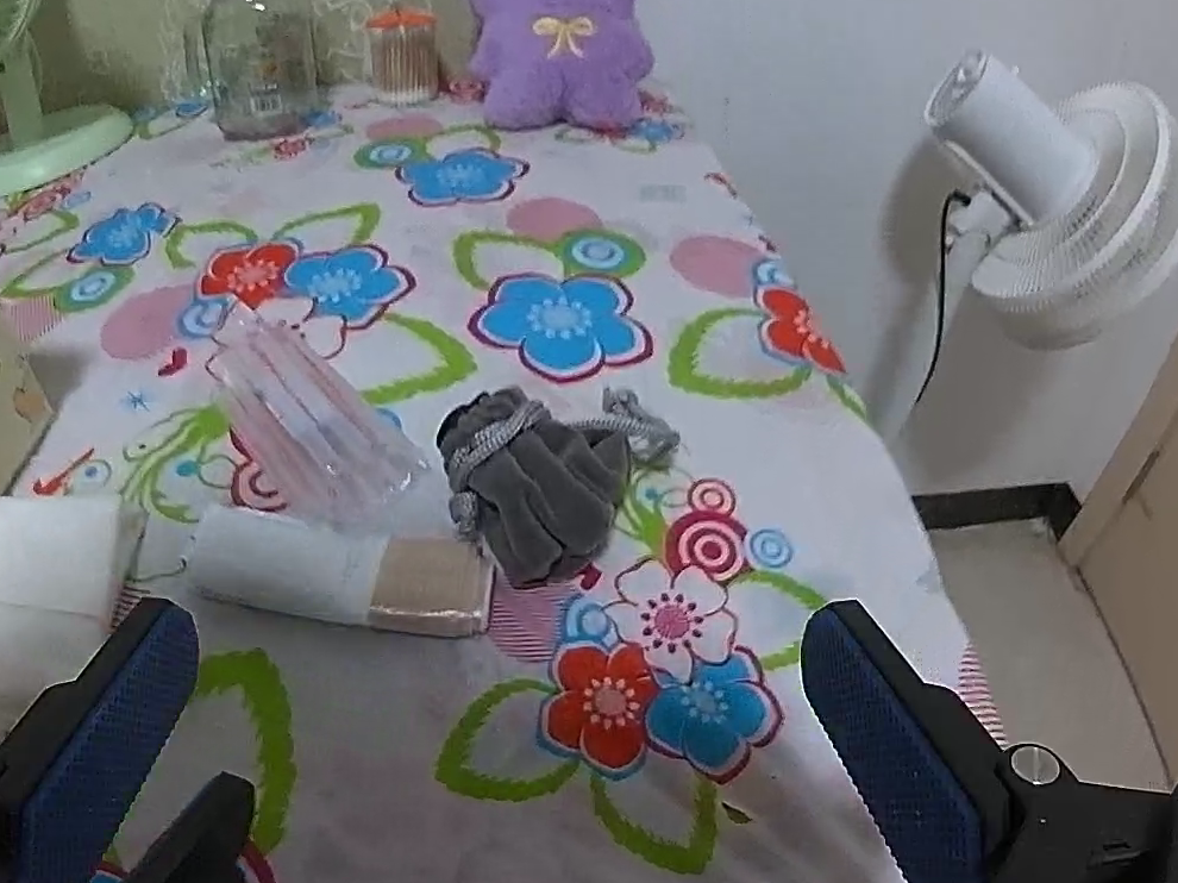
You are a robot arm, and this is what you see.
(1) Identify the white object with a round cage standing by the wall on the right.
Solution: It is a white electric fan on a stand.
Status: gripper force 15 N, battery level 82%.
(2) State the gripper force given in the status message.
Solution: 15 N
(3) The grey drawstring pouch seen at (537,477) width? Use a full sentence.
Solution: The breadth of the grey drawstring pouch seen at (537,477) is about 0.055 m.
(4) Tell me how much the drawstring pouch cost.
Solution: Can't tell from the photo.
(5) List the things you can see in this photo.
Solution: There is a gray drawstring pouch, a purple plush toy, a clear glass jar, a container of cotton swabs, a white fan, some clear plastic packages and a floral tablecloth.
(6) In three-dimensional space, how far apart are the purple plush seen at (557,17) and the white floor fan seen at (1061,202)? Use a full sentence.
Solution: The estimated distance from the white floor fan seen at (1061,202) to the purple plush seen at (557,17) is 0.469 m.
